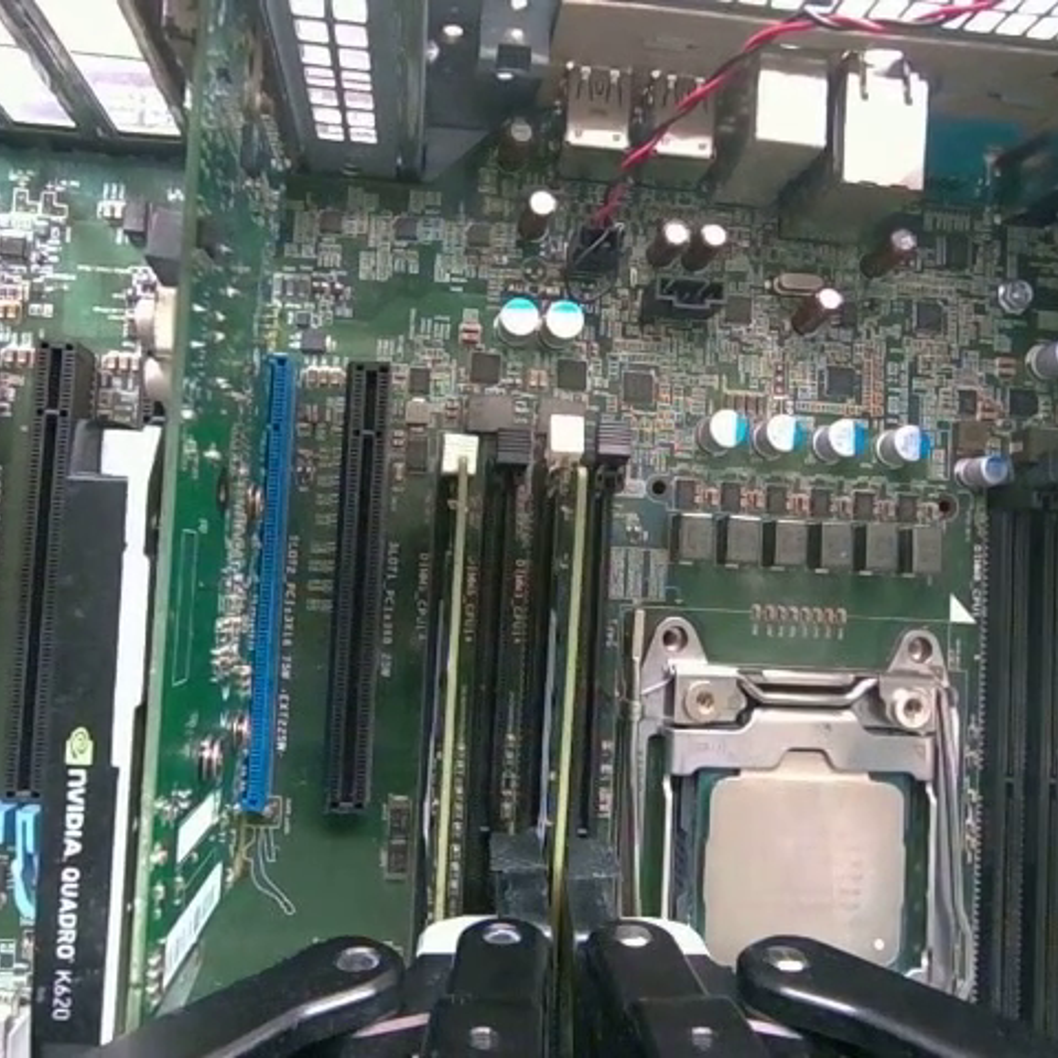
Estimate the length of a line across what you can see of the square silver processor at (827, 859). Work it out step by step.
Physical size ≈ 4.3 cm
Edge pixels: (704, 859), (904, 859)
Size in pixels = 904 - 704 = 200 px
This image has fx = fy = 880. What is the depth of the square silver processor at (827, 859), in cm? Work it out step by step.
Distance = focal length × physical size / size in pixels = 880 × 4.3 / 200 = 18.9 cm
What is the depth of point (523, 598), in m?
0.18
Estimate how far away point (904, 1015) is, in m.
0.10
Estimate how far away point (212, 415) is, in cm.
12.7
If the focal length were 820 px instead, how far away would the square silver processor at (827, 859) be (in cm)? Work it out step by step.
Distance = focal length × physical size / size in pixels = 820 × 4.3 / 200 = 17.6 cm
